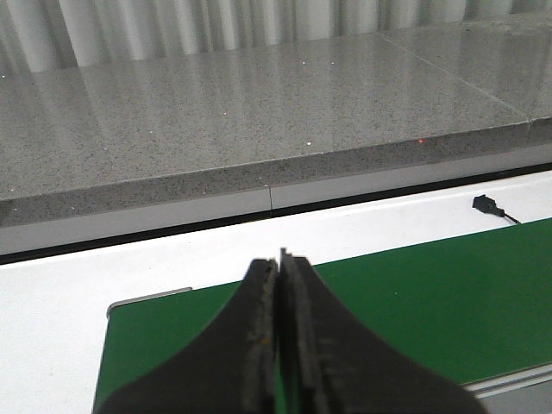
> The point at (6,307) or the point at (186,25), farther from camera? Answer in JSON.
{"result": "point at (186,25)"}
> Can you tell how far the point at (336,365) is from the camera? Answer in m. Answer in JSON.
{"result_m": 0.067}
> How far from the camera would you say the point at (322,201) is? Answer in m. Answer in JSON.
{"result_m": 0.624}
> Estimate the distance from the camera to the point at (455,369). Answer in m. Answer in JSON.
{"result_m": 0.317}
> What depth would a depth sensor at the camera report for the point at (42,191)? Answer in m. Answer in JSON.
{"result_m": 0.537}
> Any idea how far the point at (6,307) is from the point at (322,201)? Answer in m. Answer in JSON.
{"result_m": 0.423}
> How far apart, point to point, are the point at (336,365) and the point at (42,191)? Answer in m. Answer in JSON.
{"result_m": 0.560}
